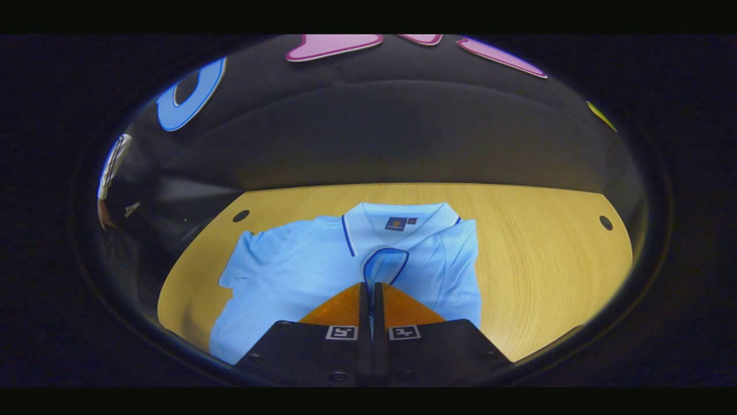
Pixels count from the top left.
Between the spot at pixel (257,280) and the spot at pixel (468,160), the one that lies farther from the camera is the spot at pixel (468,160).
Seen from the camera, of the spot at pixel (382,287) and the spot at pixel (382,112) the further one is the spot at pixel (382,112).
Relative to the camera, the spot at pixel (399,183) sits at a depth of thirty-six centimetres.
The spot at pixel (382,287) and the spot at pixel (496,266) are sixteen centimetres apart.
